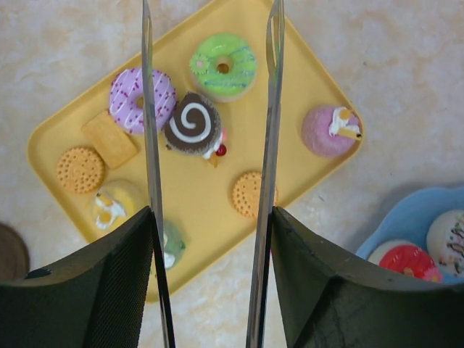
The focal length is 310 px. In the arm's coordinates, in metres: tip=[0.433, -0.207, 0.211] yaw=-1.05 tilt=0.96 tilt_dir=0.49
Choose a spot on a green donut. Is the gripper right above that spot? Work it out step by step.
Green donut: at (223, 65)
Spot straight below the gripper: (203, 208)
Error right in the picture ≈ 0.018 m
Error up in the picture ≈ 0.141 m
Picture right, in the arm's axes = (cos(yaw), sin(yaw)) = (cos(-1.05), sin(-1.05)) = (0.498, -0.867)
Picture up, in the arm's axes = (-sin(yaw), cos(yaw)) = (0.867, 0.498)
Move = error right · picture right + error up · picture up = 0.018 · (0.498, -0.867) + 0.141 · (0.867, 0.498) = (0.131, 0.055) m
Target = tip + move = (0.433, -0.207) + (0.131, 0.055) = (0.564, -0.152) m
Distance to move = √(0.131² + 0.055²) = 0.142 m
Lined up (within 0.02 m)? 0.142 ≥ 0.02, so no
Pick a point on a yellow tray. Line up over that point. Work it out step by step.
Yellow tray: at (307, 87)
Spot straight below the gripper: (203, 208)
Error right in the picture ≈ 0.111 m
Error up in the picture ≈ 0.131 m
Picture right, in the arm's axes = (cos(yaw), sin(yaw)) = (cos(-1.05), sin(-1.05)) = (0.498, -0.867)
Picture up, in the arm's axes = (-sin(yaw), cos(yaw)) = (0.867, 0.498)
Move = error right · picture right + error up · picture up = 0.111 · (0.498, -0.867) + 0.131 · (0.867, 0.498) = (0.169, -0.031) m
Target = tip + move = (0.433, -0.207) + (0.169, -0.031) = (0.602, -0.238) m
Distance to move = √(0.169² + (-0.031)²) = 0.172 m
Already lined up (within 0.02 m)? 0.172 ≥ 0.02, so no
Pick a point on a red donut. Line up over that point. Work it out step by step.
Red donut: at (411, 259)
Spot straight below the gripper: (203, 208)
Error right in the picture ≈ 0.208 m
Error up in the picture ≈ -0.050 m
Picture right, in the arm's axes = (cos(yaw), sin(yaw)) = (cos(-1.05), sin(-1.05)) = (0.498, -0.867)
Picture up, in the arm's axes = (-sin(yaw), cos(yaw)) = (0.867, 0.498)
Move = error right · picture right + error up · picture up = 0.208 · (0.498, -0.867) + (-0.050) · (0.867, 0.498) = (0.060, -0.205) m
Target = tip + move = (0.433, -0.207) + (0.060, -0.205) = (0.493, -0.412) m
Distance to move = √(0.060² + (-0.205)²) = 0.214 m
Already lined up (within 0.02 m)? 0.214 ≥ 0.02, so no
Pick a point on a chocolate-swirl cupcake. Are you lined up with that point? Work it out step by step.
Chocolate-swirl cupcake: at (193, 125)
Spot straight below the gripper: (203, 208)
Error right in the picture ≈ -0.011 m
Error up in the picture ≈ 0.080 m
Picture right, in the arm's axes = (cos(yaw), sin(yaw)) = (cos(-1.05), sin(-1.05)) = (0.498, -0.867)
Picture up, in the arm's axes = (-sin(yaw), cos(yaw)) = (0.867, 0.498)
Move = error right · picture right + error up · picture up = -0.011 · (0.498, -0.867) + 0.080 · (0.867, 0.498) = (0.064, 0.049) m
Target = tip + move = (0.433, -0.207) + (0.064, 0.049) = (0.497, -0.158) m
Distance to move = √(0.064² + 0.049²) = 0.081 m
Lined up (within 0.02 m)? 0.081 ≥ 0.02, so no
